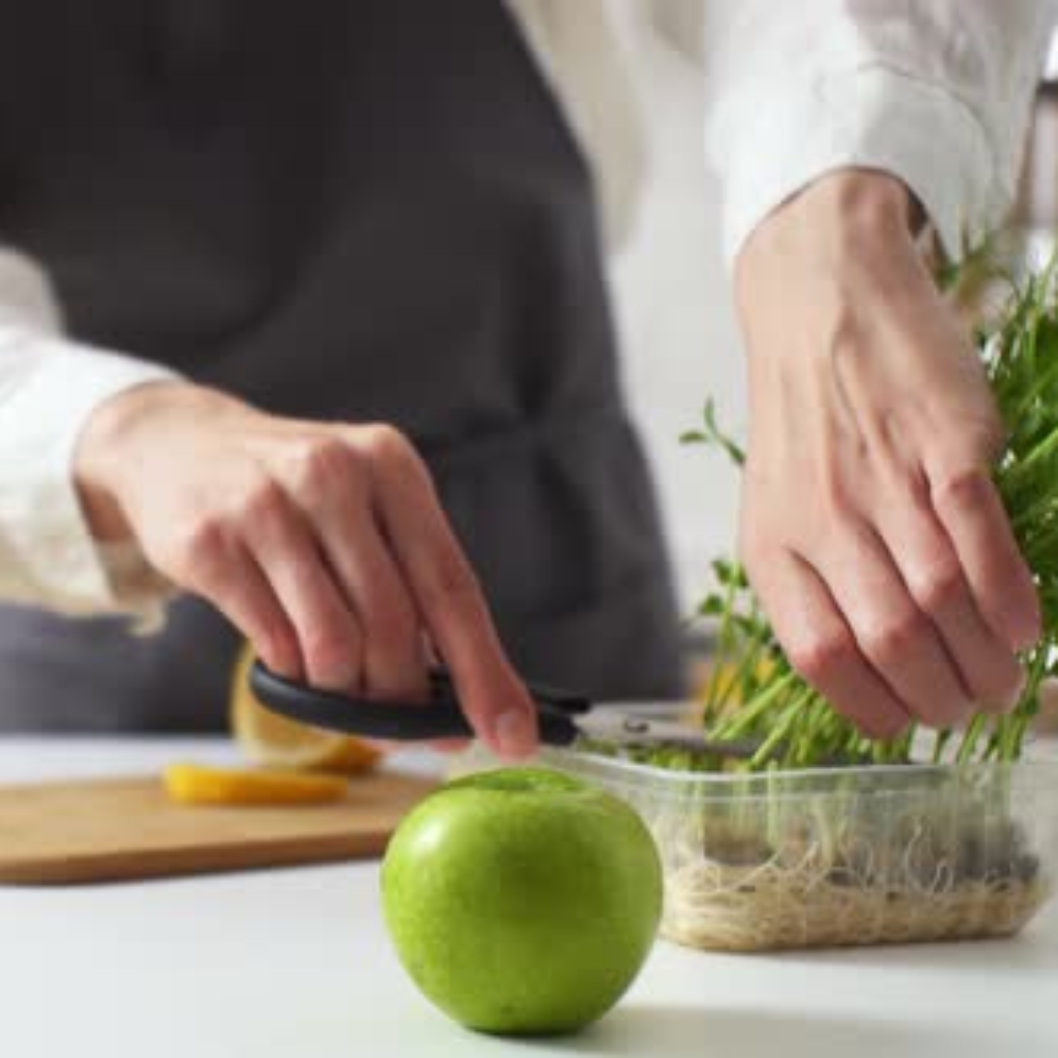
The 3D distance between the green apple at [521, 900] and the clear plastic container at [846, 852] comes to 0.14 m.
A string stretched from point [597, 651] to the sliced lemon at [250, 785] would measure 0.34 m.
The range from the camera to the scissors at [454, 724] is 1.09 m.
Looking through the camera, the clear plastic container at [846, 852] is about 1.04 m away.
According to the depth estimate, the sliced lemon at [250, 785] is 1.30 m from the camera.
